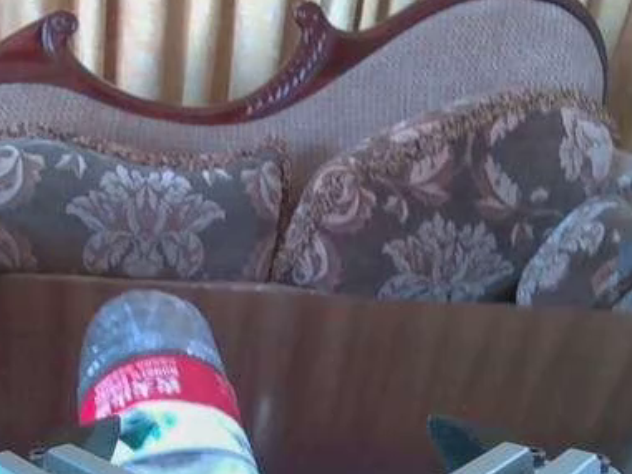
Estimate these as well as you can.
**Question:** What's the camera depth reading for point (57, 353)? Roughly is fine.
**Answer:** The camera is 1ft from point (57, 353).

**Question:** From the camera, how far is point (320, 416)? Roughly is fine.
**Answer:** Around 1ft.

**Question:** Depth check: which is nearer the camera, point (14, 191) or the bottle seen at (153, 386)?
**Answer:** The closer one is the bottle seen at (153, 386).

**Question:** please estimate depth for point (204, 78)
Roughly is fine.
**Answer:** The depth is 7ft.

**Question:** Depth estimate for point (568, 0), please. Roughly is fine.
**Answer:** It's 6ft away.

**Question:** Point (456, 98) is how far from the camera? Roughly is fine.
**Answer:** That's 5ft.

